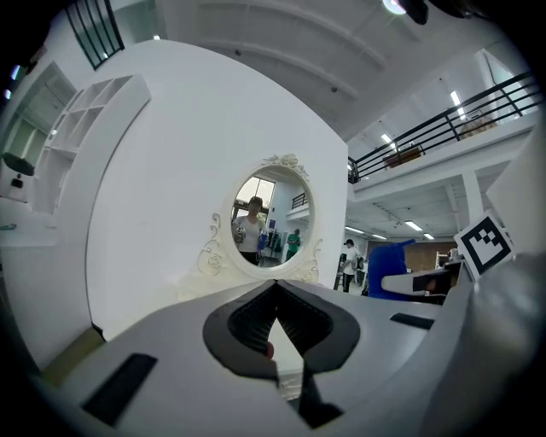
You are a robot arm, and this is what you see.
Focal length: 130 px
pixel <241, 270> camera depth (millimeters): 591
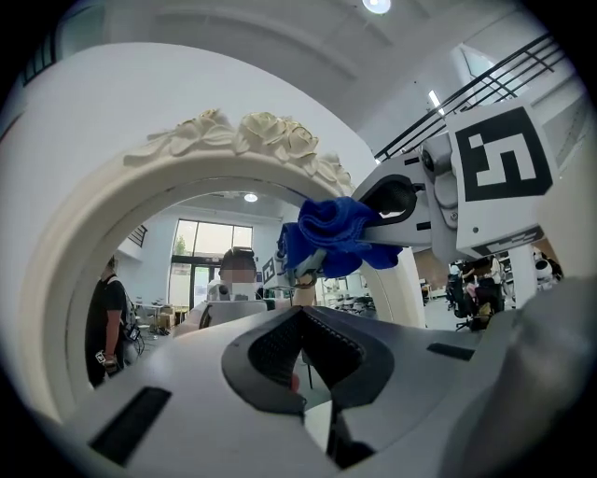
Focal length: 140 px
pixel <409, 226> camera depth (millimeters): 106
